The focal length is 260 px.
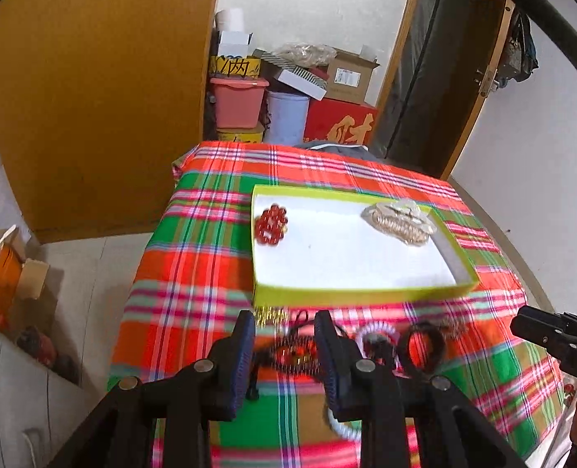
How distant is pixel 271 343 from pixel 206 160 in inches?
12.33

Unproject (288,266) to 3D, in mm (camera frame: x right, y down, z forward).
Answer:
(0, 33, 257)

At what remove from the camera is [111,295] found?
0.671 meters

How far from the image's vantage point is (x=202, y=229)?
0.907 feet

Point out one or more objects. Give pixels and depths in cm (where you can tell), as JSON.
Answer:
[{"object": "shallow yellow-green box", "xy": [355, 291], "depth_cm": 21.4}, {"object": "black ring tie", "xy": [421, 344]}, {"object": "red bead bracelet", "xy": [271, 225]}, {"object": "low white cabinet", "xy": [0, 395]}]

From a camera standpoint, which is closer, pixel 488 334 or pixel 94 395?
pixel 488 334

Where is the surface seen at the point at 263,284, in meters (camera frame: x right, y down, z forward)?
(-0.020, 0.039, 0.194)

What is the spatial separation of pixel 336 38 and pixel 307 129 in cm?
48.5

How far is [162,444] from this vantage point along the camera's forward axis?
115 mm

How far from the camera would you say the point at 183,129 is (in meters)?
0.659

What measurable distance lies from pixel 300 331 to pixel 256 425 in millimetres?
90

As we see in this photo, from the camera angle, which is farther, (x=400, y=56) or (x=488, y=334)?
(x=400, y=56)

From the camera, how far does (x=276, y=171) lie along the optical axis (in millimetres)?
402

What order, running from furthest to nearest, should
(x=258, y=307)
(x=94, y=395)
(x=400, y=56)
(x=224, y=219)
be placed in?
(x=400, y=56) > (x=94, y=395) > (x=224, y=219) > (x=258, y=307)

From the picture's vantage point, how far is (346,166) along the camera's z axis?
1.515 feet

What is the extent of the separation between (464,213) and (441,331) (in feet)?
1.167

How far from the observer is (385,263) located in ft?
0.947

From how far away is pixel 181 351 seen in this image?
17.3 centimetres
